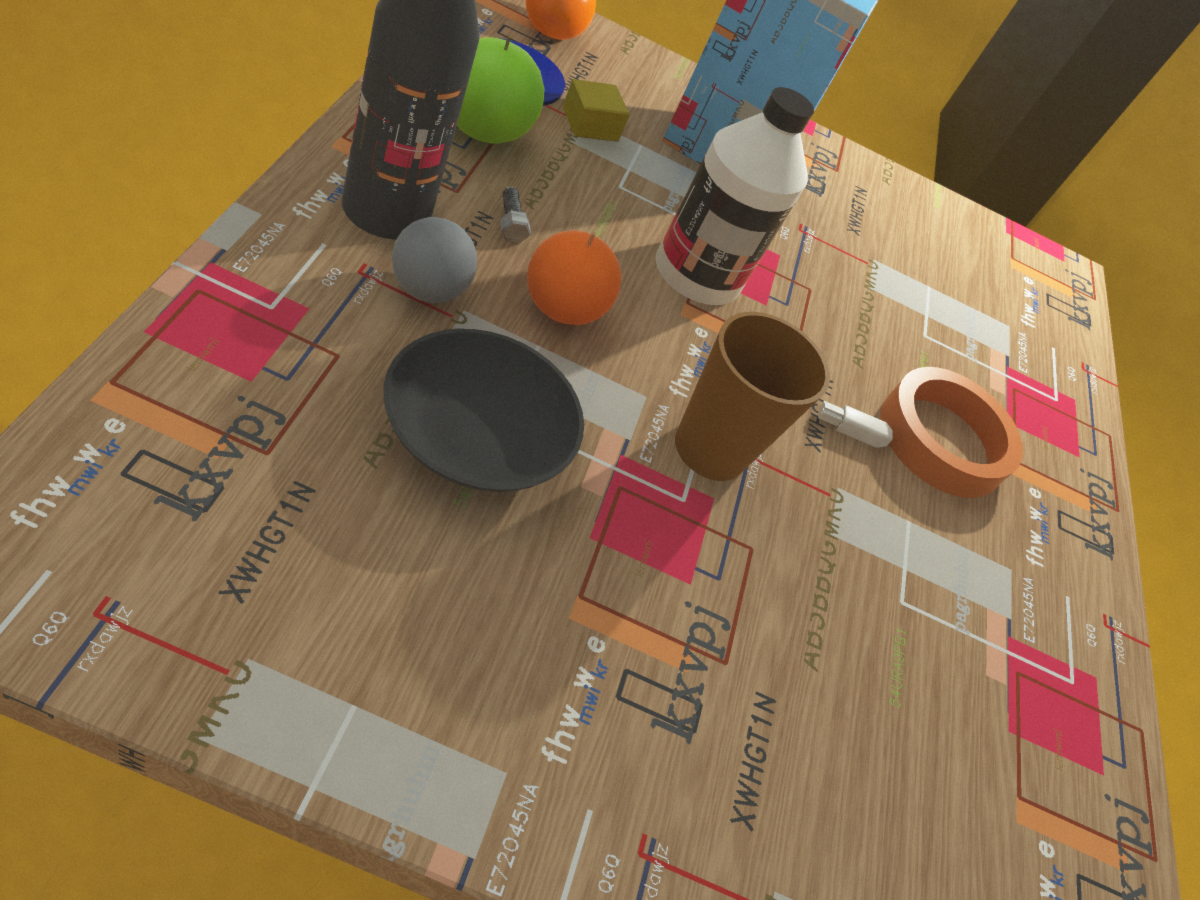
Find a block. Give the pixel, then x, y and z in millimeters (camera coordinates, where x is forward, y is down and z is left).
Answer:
[595, 110], at (781, -267, 4)

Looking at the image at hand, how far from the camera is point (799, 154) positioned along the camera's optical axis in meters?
0.652

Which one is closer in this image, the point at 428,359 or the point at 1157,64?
the point at 428,359

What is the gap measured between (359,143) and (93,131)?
120.9 cm

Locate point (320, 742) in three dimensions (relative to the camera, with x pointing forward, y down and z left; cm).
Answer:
(44.3, 13.0, 12.5)

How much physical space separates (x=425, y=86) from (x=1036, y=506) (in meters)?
0.503

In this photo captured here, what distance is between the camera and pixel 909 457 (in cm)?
68.6

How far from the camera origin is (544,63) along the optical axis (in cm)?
84.1

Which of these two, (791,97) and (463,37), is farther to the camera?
(791,97)

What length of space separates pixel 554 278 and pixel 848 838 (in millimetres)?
360

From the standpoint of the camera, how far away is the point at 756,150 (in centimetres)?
64.2

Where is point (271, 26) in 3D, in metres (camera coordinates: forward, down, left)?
(1.901, -0.810, 0.628)

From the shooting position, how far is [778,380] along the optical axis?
0.612 meters

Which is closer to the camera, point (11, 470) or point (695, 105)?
point (11, 470)

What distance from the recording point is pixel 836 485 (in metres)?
0.656

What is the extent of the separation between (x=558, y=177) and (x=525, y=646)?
39.7 centimetres

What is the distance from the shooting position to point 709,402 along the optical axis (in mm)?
578

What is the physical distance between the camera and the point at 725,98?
2.592ft

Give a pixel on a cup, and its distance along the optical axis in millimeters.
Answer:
(740, 410), 563 millimeters
